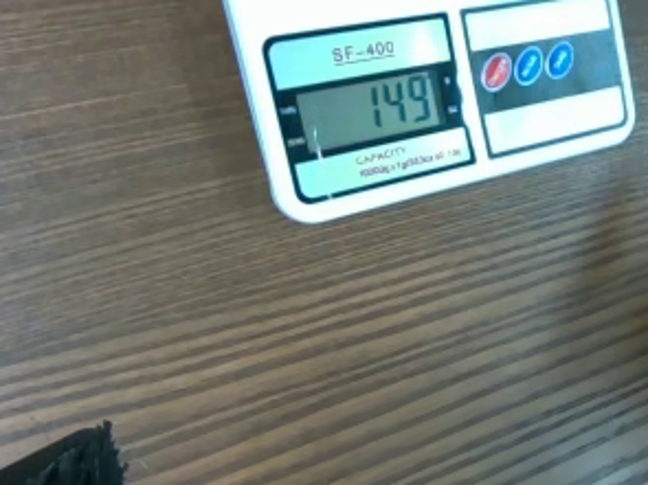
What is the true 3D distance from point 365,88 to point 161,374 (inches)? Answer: 4.5 inches
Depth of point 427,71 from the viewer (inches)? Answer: 9.8 inches
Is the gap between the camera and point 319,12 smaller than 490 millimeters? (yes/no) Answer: yes
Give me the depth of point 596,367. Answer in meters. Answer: 0.281 meters
